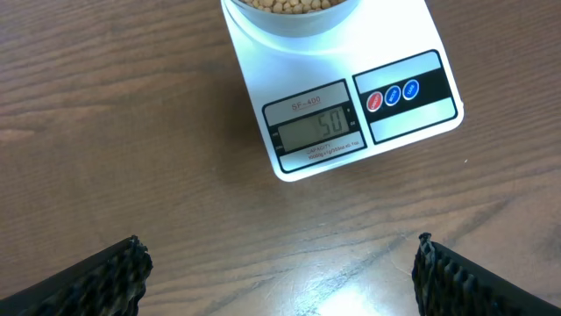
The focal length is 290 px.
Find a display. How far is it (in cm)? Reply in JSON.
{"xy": [324, 125], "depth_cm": 21.7}
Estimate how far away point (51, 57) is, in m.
0.259
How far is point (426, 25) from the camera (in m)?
0.215
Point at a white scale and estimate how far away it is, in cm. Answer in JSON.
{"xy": [353, 89], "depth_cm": 21.6}
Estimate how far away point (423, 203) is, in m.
0.223
